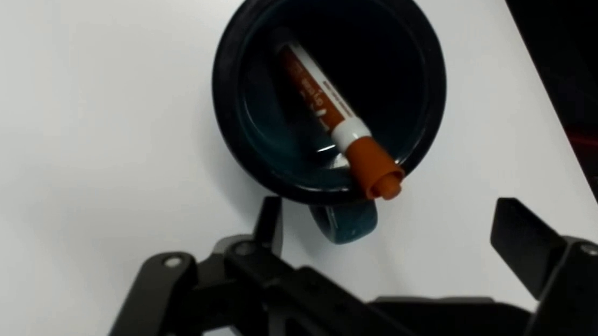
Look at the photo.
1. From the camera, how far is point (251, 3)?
approx. 15.4cm
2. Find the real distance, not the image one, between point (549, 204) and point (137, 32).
approx. 31.8cm
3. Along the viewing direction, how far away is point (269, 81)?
approx. 23.0cm
